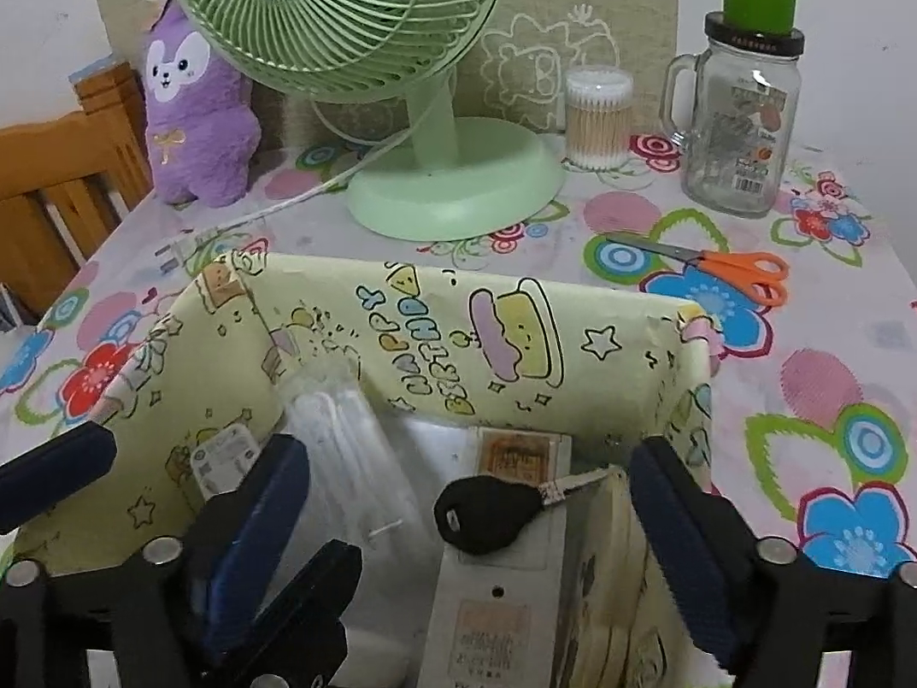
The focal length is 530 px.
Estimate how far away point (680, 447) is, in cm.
13.0
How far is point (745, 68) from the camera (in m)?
0.29
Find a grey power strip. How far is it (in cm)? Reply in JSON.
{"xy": [494, 628], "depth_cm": 15.4}
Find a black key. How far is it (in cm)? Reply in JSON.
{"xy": [485, 513], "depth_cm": 17.9}
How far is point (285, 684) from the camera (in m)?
0.07
